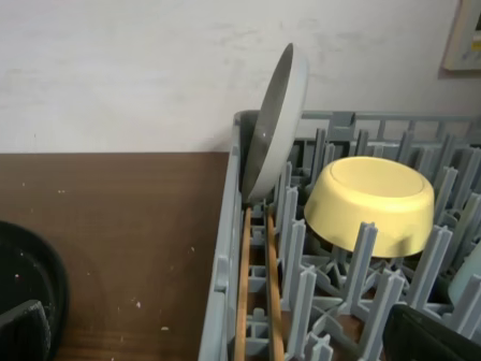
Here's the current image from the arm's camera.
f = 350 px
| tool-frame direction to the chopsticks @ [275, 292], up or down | Down |
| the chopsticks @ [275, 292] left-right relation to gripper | Right |
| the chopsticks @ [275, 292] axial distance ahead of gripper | 16 cm |
